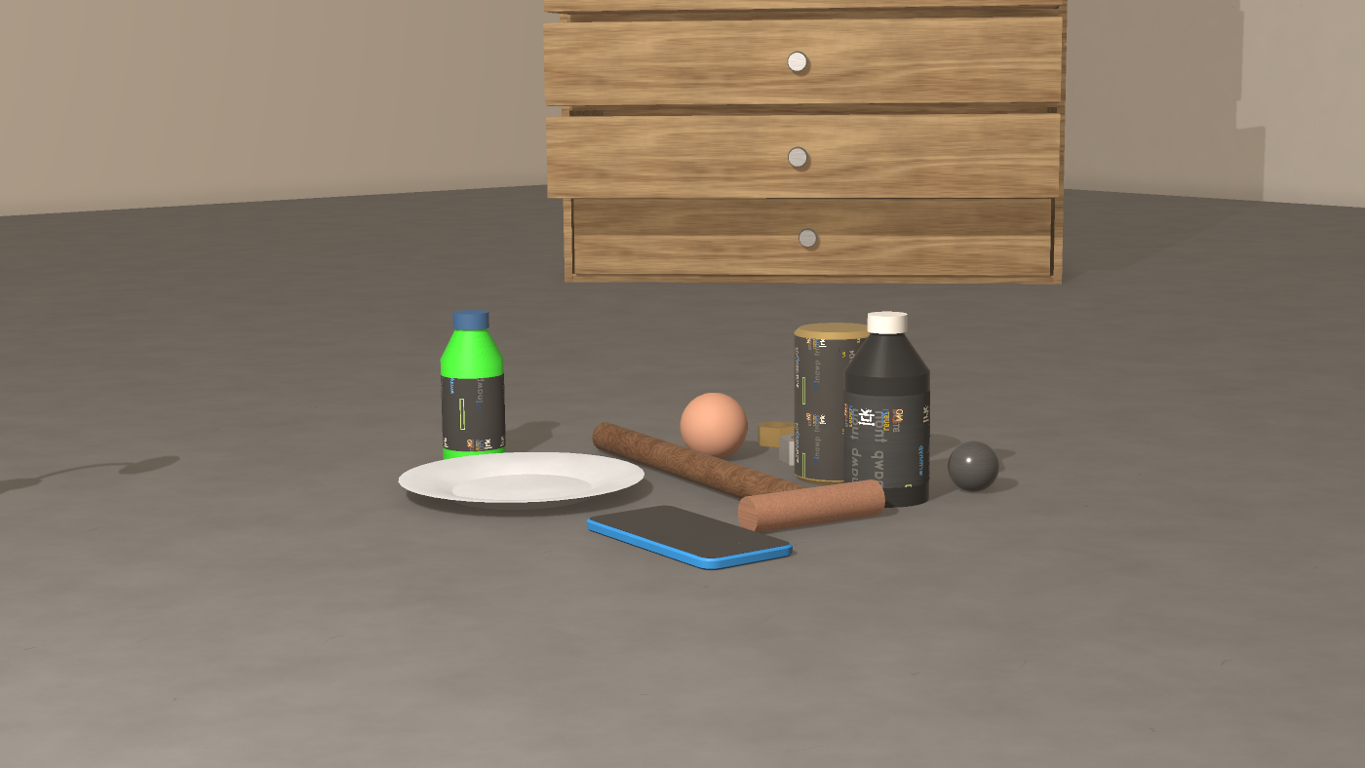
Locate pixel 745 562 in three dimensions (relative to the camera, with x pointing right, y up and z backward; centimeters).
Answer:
(4.2, -12.0, -137.2)

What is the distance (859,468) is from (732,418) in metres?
0.183

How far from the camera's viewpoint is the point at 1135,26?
4694 mm

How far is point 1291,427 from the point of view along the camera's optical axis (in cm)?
184.4

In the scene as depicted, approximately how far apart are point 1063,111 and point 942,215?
22.5 cm

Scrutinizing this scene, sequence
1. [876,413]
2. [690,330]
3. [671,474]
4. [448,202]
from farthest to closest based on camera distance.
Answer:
[448,202]
[690,330]
[671,474]
[876,413]

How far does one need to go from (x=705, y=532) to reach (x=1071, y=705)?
408 mm

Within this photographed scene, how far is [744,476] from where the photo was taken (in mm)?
1550

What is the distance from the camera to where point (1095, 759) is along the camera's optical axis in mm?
993

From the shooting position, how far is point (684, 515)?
4.875 feet

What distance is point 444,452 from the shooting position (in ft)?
5.615

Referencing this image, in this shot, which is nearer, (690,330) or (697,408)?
(697,408)

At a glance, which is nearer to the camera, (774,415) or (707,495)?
(707,495)

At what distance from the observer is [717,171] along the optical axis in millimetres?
2793

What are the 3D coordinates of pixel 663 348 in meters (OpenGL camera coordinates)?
(-0.022, 0.041, -2.370)

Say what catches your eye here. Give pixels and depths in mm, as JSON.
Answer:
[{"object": "phone", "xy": [689, 537], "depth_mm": 1418}]

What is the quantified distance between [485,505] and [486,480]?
0.088m

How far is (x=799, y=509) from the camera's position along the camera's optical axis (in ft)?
4.811
